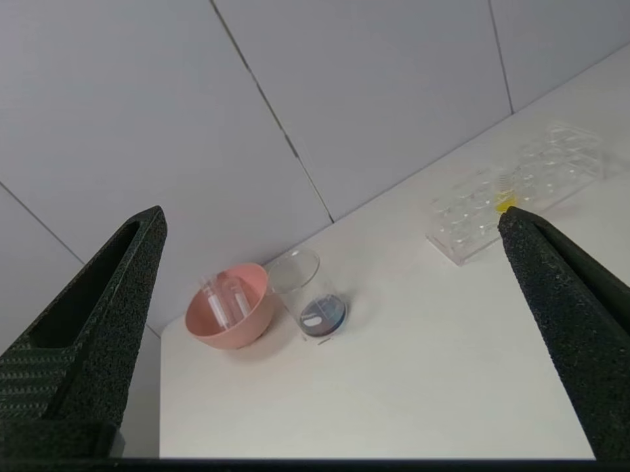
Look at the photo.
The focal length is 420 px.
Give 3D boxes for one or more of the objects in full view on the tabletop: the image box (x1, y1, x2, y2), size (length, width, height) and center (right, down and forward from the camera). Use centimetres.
clear glass beaker: [268, 248, 346, 336], [8.7, 7.6, 8.8], [-0.9, 8.5, 60.7] cm

